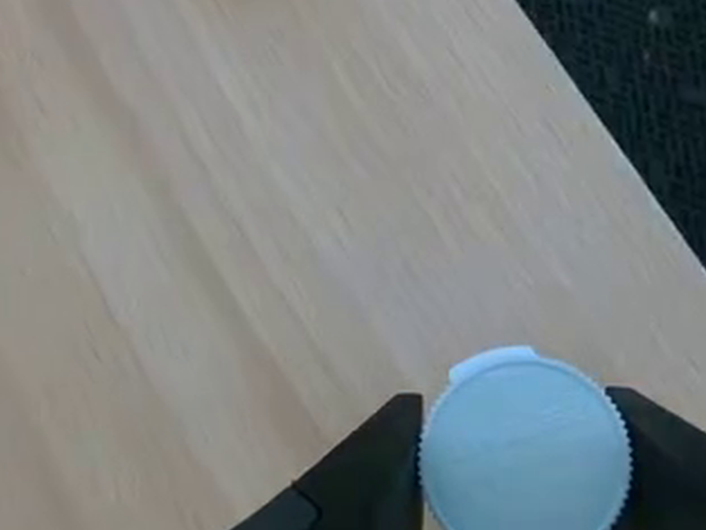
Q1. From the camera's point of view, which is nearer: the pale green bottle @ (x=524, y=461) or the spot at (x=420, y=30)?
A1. The pale green bottle @ (x=524, y=461)

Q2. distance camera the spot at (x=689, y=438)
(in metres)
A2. 0.083 metres

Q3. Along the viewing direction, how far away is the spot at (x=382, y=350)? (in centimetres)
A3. 16.6 centimetres

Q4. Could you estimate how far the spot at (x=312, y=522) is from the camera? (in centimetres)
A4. 6.6 centimetres

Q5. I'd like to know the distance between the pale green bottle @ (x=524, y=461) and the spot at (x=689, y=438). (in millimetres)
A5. 20 millimetres

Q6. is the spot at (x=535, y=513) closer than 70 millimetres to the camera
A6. No

